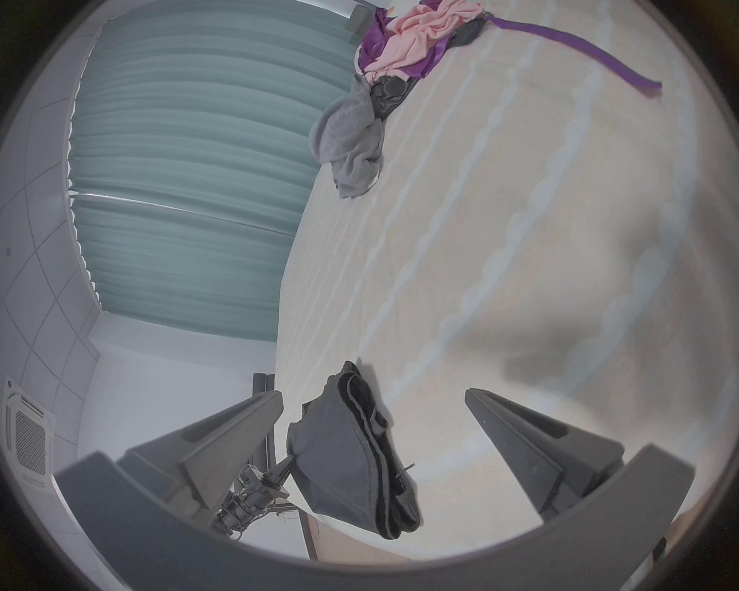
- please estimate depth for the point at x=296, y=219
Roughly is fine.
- The depth of the point at x=296, y=219 is 155 centimetres.
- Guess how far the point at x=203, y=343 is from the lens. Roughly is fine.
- In camera coordinates, the point at x=203, y=343 has a depth of 201 centimetres.
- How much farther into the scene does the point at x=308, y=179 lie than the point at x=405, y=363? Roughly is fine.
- The front-to-back separation from the point at x=405, y=363 back to the point at x=308, y=179 is 118 centimetres.
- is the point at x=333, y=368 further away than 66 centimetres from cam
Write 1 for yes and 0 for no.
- 0
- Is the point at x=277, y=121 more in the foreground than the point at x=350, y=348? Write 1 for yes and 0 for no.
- 0
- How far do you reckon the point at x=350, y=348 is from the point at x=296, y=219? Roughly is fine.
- A straight line from the point at x=350, y=348 to the point at x=296, y=219 would be 157 centimetres long.
